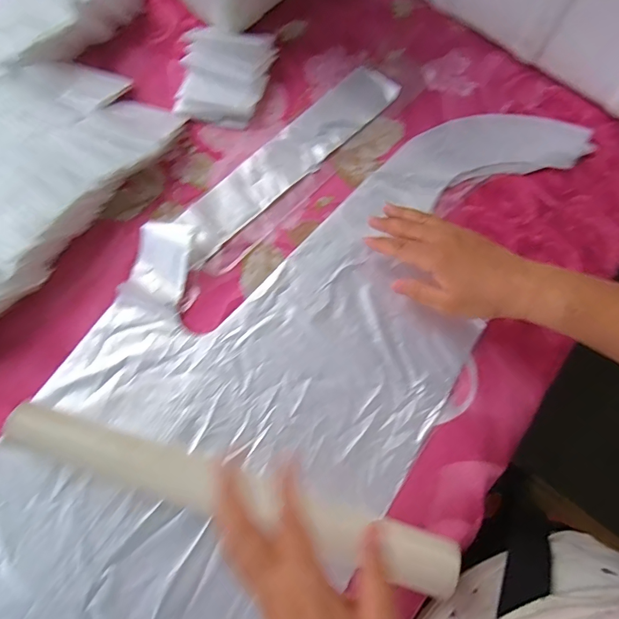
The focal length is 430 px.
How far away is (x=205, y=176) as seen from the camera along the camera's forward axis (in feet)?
1.488

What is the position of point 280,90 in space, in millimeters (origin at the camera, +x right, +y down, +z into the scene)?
(-33, -244, 482)

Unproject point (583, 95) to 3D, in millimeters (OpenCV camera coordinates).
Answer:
(306, -240, 482)

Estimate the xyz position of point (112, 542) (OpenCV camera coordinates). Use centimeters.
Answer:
(-15.8, 18.6, 34.5)

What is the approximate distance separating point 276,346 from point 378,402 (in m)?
0.105

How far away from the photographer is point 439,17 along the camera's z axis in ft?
1.657

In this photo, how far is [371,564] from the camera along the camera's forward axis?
0.250 metres

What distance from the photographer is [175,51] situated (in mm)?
497

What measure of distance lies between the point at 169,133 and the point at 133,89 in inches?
3.54

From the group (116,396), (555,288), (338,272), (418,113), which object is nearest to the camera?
(555,288)

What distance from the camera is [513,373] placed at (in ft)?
1.289

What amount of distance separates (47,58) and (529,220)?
0.529 metres

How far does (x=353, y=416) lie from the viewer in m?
0.381

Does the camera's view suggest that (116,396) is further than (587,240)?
No

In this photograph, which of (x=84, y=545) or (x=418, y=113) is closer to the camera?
(x=84, y=545)

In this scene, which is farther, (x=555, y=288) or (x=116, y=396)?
(x=116, y=396)

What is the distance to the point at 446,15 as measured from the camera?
1.668 feet

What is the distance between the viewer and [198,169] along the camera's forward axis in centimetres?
45.6

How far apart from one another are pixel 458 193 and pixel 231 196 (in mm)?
236

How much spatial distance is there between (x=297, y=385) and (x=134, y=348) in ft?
0.505

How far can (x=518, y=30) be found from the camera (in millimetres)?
474

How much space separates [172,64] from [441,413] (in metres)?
0.475

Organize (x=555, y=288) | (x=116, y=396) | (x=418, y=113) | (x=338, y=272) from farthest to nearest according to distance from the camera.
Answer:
(x=418, y=113) → (x=338, y=272) → (x=116, y=396) → (x=555, y=288)
